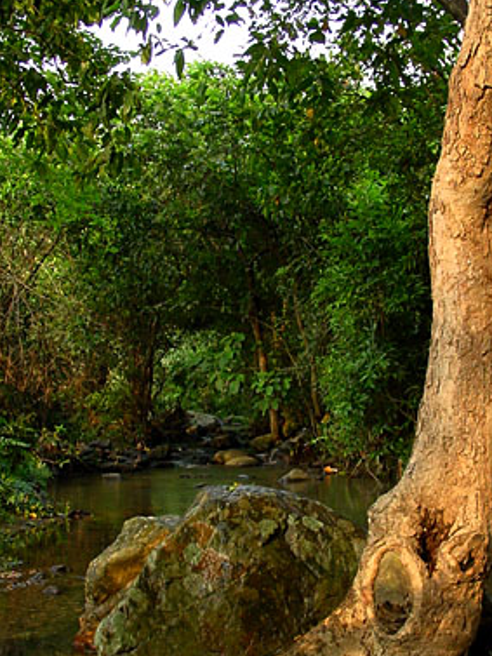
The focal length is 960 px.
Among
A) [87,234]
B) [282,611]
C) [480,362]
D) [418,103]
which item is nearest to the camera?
[480,362]

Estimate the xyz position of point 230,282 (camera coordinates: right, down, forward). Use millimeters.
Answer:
(-283, -820, 17466)

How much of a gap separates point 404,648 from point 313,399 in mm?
11401

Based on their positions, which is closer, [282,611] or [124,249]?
[282,611]

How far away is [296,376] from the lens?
1624cm

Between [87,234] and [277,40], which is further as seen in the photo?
[87,234]

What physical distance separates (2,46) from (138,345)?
10765 millimetres

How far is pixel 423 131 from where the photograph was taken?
11.6 m

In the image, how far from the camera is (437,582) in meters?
4.50

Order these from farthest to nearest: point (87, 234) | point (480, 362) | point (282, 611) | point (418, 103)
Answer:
point (87, 234)
point (418, 103)
point (282, 611)
point (480, 362)

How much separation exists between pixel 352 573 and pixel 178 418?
574 inches

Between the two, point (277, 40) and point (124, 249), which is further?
point (124, 249)

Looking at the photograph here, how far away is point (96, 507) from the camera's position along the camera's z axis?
1191 centimetres

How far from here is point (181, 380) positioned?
18.5m

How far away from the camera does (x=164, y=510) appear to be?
11510 mm

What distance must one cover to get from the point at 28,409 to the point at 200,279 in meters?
4.37

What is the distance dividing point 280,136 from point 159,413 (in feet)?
38.0

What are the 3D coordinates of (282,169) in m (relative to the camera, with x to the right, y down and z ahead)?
(0.38, -1.63, 9.90)

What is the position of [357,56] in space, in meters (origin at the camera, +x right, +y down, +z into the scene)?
(0.96, -2.34, 8.30)

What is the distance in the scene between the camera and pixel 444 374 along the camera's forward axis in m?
4.56

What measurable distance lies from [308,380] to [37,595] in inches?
366

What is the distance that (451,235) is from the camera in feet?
14.8

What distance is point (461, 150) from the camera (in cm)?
448
